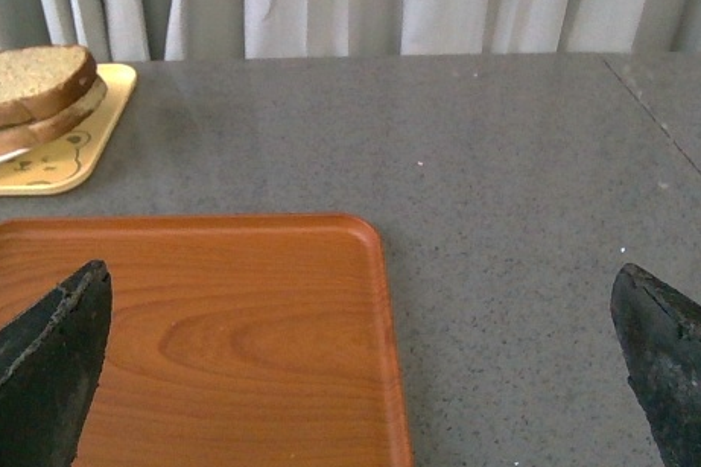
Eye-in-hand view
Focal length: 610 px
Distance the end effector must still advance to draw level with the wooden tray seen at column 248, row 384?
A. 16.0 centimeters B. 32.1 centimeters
A

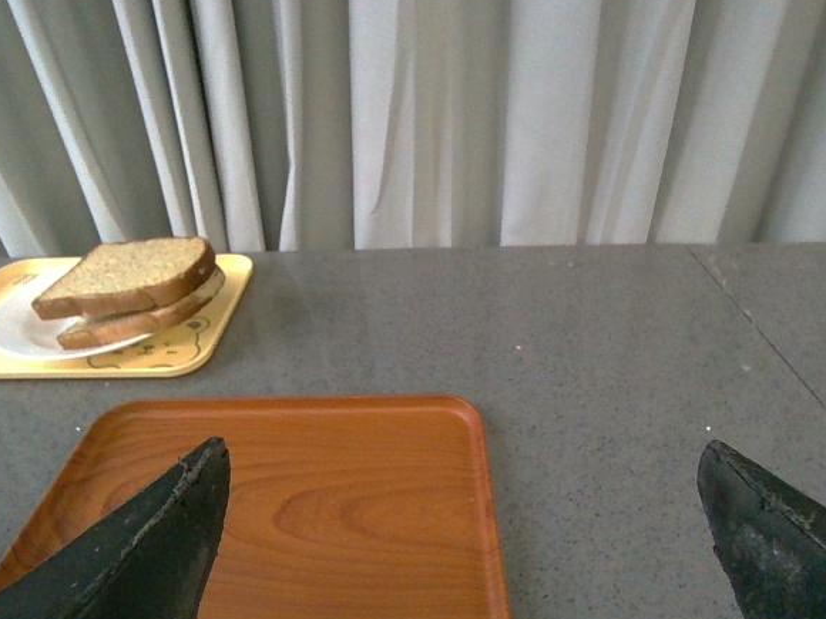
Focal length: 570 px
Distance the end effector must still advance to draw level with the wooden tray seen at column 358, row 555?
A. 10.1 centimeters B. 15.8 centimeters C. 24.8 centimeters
B

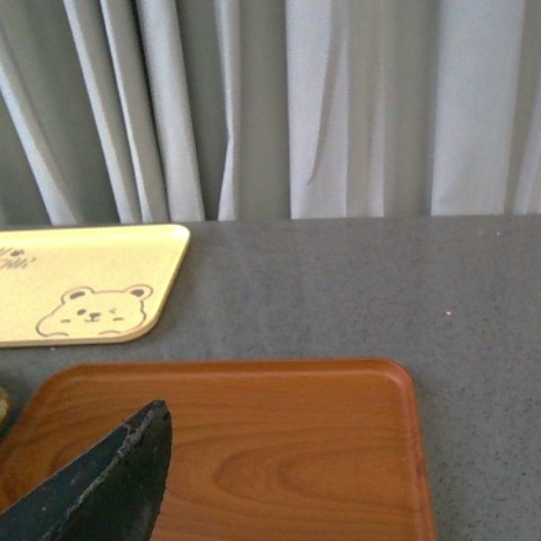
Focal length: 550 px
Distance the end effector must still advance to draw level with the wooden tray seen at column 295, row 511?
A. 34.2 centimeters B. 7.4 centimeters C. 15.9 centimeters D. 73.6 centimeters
C

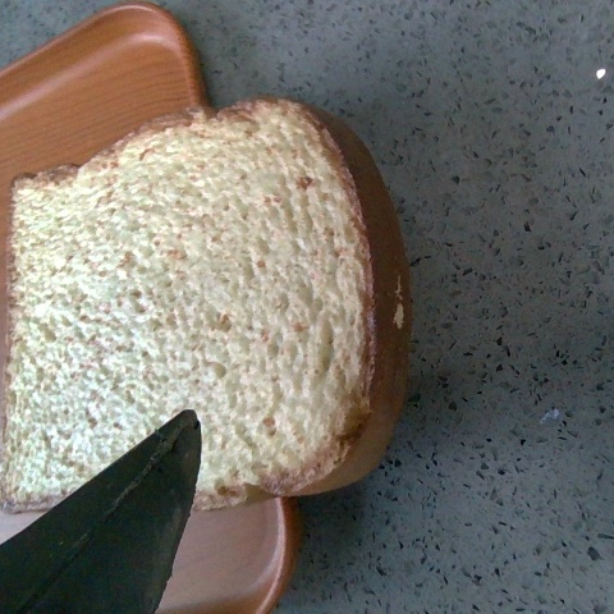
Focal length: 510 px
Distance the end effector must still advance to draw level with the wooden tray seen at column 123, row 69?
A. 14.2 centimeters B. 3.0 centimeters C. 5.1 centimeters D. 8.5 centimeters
A

